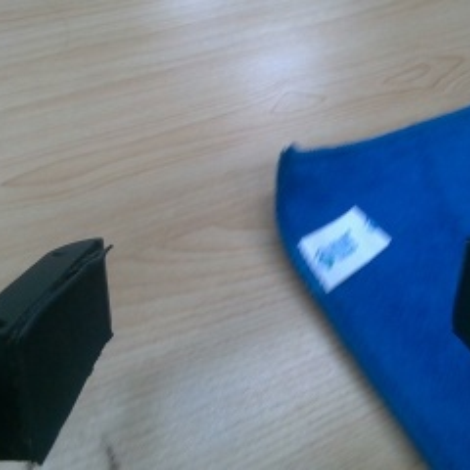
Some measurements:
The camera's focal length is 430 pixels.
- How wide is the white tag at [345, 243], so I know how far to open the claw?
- 0.9 inches
